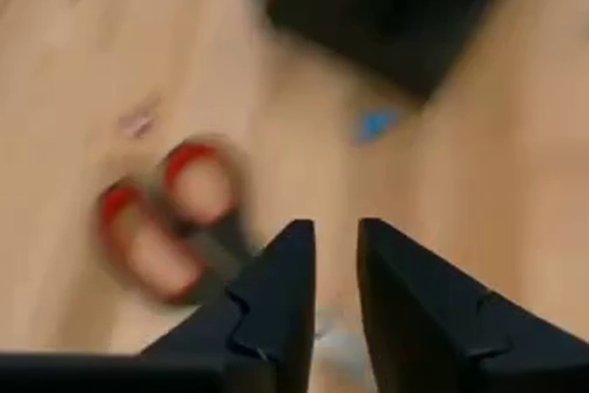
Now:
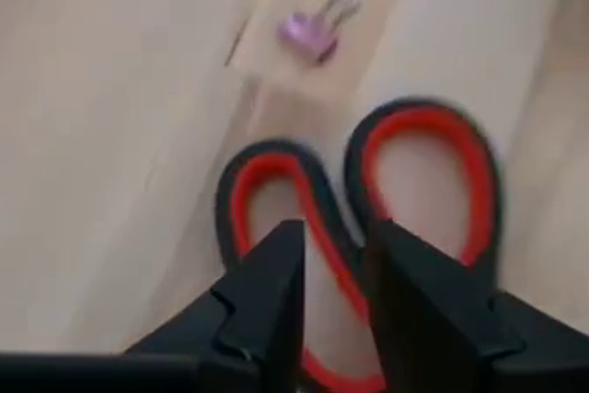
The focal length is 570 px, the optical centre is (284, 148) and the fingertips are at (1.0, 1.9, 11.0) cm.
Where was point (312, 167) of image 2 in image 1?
[145, 191]
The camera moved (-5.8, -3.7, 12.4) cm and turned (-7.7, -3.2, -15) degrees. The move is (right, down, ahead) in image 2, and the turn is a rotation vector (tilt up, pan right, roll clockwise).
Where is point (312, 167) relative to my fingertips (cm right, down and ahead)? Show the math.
In image 1: (145, 191)
Lens distortion: small
With the camera's turn undone = (145, 191) rotated by (7.7, 3.2, 15) degrees = (181, 82)
Shift in x = 181 − 312 = -131 px
Pixels from centre = 181 − 284 = -103 px
Depth = (focal length × move right − pixels from centre × move ahead) ÷ shift = (570 × (-5.8) − (-103) × 12.4) ÷ (-131) = (-3306 − (-1277.2)) ÷ (-131) = -2028.8 ÷ (-131) = 15.5 cm
Right of the camera = (x − centre x) × depth ÷ focal length = (312 − 284) × 15.5 ÷ 570 = 0.8 cm
Down from the camera = (y − centre y) × depth ÷ focal length = (167 − 148) × 15.5 ÷ 570 = 0.5 cm
From the fingertips = (right, down, depth) − fingertips = (0.8, 0.5, 15.5) − (1.0, 1.9, 11.0) = (-0.2, -1.4, 4.5) cm
Is that point where the fingertips would close? no
